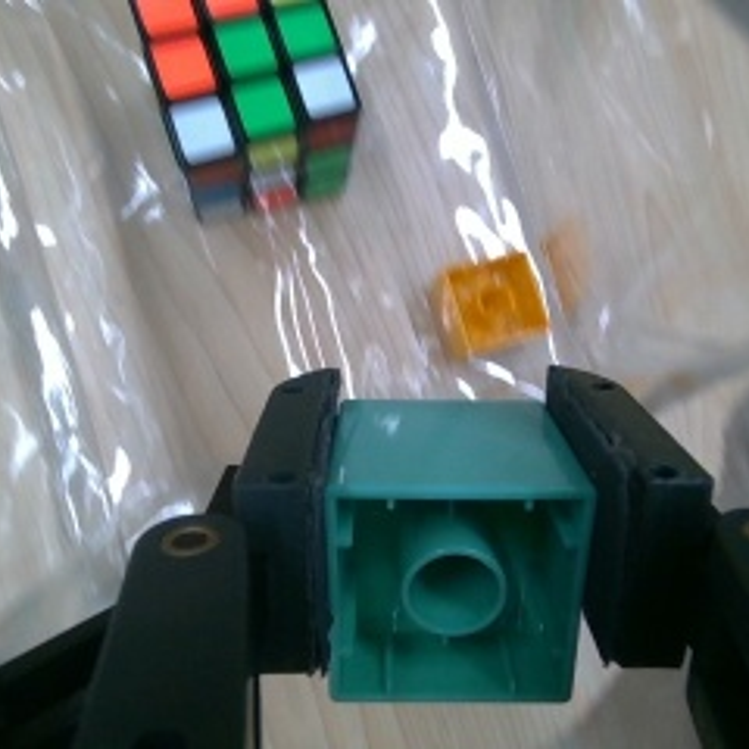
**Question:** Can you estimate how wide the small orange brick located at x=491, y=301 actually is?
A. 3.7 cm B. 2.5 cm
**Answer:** A.

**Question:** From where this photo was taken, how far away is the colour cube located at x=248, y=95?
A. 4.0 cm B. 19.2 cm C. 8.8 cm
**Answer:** B.

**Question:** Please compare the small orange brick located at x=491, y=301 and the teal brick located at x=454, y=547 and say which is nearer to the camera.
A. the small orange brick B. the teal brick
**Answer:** B.

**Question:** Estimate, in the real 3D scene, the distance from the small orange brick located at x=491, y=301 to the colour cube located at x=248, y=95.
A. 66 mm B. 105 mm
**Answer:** B.

